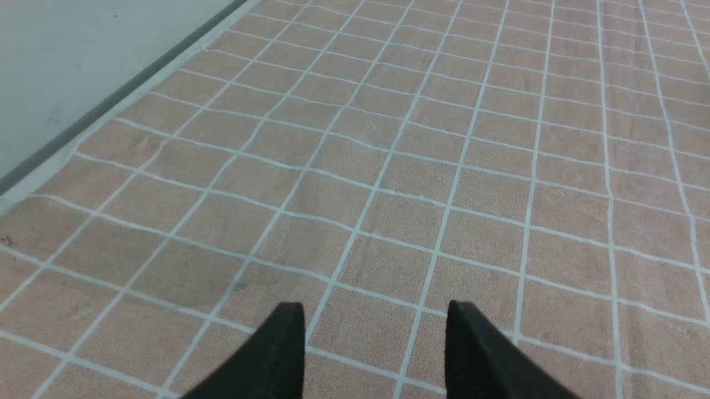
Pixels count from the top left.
Operator: Give the depth of the point at column 599, row 203 relative to the camera. Round it.
Robot: 0.31 m
Operator: What's the camera's distance to the point at column 109, row 283? Round it.
Robot: 0.24 m
Operator: Along the camera's depth axis, how much farther is the point at column 582, row 97 than the point at column 548, row 177? Round it.
Robot: 0.07 m
